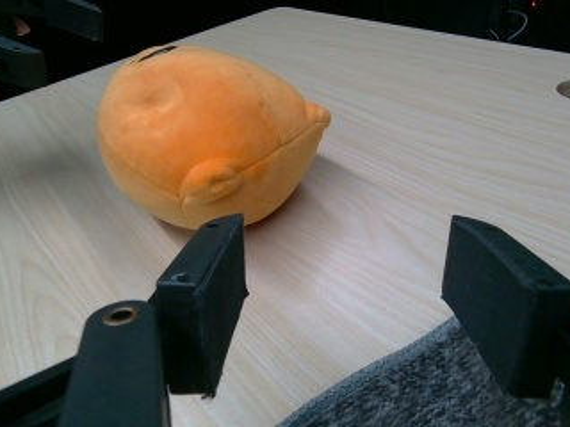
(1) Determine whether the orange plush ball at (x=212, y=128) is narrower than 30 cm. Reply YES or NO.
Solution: YES
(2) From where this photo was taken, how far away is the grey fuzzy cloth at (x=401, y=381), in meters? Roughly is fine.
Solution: It's 0.15 m away.
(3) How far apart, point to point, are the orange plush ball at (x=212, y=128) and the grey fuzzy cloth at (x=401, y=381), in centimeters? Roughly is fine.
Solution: They're about 15 cm apart.
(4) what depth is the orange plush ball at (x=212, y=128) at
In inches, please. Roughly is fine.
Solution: Approximately 8 in.
